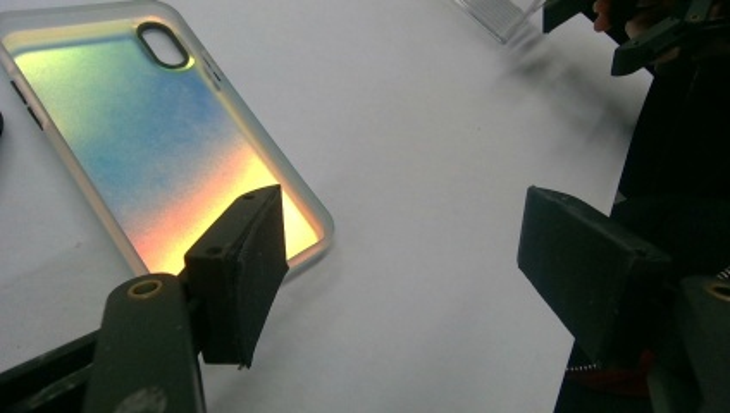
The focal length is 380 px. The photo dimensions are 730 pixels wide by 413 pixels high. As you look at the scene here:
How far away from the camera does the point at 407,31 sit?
0.28 m

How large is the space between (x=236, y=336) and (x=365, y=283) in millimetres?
99

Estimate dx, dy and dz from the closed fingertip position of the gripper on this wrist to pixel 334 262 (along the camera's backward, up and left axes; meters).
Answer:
(-0.051, -0.017, 0.023)

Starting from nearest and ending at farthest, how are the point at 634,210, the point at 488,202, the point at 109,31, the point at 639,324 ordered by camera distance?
the point at 639,324
the point at 109,31
the point at 488,202
the point at 634,210

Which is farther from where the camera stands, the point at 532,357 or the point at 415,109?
the point at 415,109

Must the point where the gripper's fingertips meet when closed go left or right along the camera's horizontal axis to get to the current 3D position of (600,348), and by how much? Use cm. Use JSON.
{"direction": "right", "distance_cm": 3.7}

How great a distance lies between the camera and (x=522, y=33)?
37.1 cm

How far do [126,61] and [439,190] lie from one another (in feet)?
0.55

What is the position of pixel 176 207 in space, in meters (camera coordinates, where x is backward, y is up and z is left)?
(-0.148, 0.000, 0.075)

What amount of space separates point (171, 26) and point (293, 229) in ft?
0.41

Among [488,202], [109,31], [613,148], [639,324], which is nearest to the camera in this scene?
[639,324]

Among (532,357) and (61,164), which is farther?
(532,357)

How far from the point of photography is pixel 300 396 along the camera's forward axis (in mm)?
133

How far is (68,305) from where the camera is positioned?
0.12m

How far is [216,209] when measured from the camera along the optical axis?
0.506ft

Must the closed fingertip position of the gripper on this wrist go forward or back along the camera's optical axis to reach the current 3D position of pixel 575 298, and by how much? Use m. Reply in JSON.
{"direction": "back", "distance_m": 0.032}

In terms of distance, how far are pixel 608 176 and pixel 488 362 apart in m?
0.22

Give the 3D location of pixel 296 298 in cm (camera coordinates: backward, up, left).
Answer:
(-15.0, -3.7, 2.7)

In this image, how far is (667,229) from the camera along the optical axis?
0.29m

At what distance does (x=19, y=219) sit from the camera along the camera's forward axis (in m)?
0.12

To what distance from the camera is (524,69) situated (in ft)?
1.10

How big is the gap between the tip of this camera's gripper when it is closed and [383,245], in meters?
0.07

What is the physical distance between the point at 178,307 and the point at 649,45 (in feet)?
1.00

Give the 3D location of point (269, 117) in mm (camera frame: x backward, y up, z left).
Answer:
(-189, 45, 48)

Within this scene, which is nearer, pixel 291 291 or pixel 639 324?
pixel 639 324

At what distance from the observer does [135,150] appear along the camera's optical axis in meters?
0.15

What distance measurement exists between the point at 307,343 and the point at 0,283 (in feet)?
0.32
